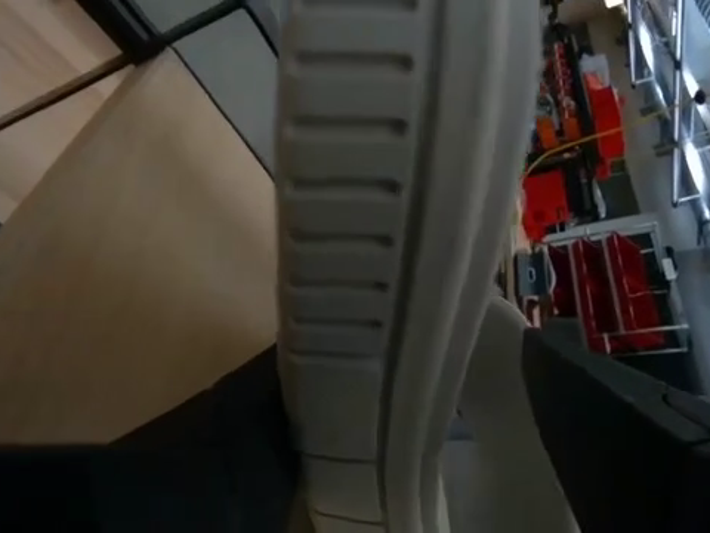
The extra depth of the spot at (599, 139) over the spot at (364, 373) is 2.37 meters.
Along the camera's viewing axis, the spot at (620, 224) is 4.19 meters out.
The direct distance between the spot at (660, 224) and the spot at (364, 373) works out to 4.83 meters.
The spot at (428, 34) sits 0.05 meters from the camera.
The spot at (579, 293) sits 4.33 meters from the camera.
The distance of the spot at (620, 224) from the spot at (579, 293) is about 0.72 meters.
